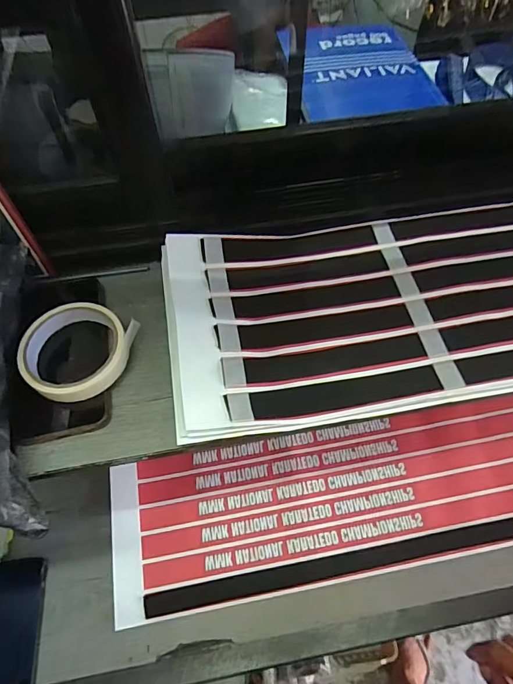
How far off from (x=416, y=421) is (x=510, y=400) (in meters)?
0.158

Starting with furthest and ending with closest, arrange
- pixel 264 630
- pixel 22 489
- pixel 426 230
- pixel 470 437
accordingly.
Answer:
pixel 470 437, pixel 264 630, pixel 426 230, pixel 22 489

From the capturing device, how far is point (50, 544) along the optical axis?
22.99 inches

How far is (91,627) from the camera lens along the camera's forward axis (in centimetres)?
55.0

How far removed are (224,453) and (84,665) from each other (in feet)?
1.004

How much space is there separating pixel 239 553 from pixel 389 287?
408 mm

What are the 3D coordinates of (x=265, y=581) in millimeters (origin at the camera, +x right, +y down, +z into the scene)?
(12, 321, 574)

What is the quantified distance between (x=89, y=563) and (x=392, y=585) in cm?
40.8

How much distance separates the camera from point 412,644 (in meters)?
1.116

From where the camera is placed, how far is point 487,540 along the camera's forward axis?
1.915 ft

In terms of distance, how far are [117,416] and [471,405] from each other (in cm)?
52.8

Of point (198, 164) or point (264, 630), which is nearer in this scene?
point (198, 164)

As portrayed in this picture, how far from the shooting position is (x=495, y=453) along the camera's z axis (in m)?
0.630

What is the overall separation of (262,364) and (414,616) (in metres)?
0.434

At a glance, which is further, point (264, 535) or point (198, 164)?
point (264, 535)

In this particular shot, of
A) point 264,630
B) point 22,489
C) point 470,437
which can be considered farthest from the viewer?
point 470,437

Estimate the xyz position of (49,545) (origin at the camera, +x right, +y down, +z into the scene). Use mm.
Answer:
(-282, 276, 583)

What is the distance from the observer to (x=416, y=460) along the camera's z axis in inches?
24.82

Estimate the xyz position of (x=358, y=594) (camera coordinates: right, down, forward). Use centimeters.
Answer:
(13.6, 33.7, 57.3)

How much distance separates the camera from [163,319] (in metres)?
0.428

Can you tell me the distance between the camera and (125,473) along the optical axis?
24.46 inches

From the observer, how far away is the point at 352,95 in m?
0.549
